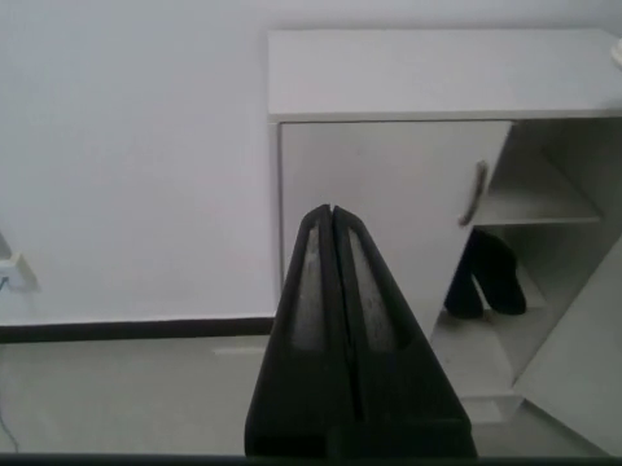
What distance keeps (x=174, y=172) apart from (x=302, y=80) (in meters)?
0.345

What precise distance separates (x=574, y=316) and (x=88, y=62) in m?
0.762

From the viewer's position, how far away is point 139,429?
82.6cm

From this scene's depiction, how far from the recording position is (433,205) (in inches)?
17.83

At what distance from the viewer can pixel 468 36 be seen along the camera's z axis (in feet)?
1.771

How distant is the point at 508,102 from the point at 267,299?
63.8 centimetres

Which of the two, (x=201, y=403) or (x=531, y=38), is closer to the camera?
(x=531, y=38)

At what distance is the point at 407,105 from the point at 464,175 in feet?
0.330

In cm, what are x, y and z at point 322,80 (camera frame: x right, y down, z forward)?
(1.0, -14.7, 41.5)

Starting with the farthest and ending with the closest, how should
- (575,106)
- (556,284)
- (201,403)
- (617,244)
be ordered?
(201,403) → (556,284) → (617,244) → (575,106)

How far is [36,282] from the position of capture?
824 mm

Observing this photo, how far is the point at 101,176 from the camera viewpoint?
2.222 ft

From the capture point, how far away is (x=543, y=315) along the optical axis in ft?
2.300

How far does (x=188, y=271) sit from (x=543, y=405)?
2.272 ft

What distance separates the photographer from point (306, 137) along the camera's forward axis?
0.377 meters

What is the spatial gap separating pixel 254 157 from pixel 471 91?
1.174ft

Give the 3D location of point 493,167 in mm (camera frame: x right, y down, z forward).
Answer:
(180, -65, 431)

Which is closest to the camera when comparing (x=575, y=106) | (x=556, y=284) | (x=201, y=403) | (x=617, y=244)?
(x=575, y=106)

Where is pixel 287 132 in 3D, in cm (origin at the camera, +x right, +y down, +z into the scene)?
(-2.1, -8.7, 37.1)

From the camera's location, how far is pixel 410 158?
0.408 m

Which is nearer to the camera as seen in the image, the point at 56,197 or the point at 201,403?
the point at 56,197

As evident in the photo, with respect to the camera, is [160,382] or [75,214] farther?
[160,382]

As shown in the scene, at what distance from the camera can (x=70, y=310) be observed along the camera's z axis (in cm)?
88.6
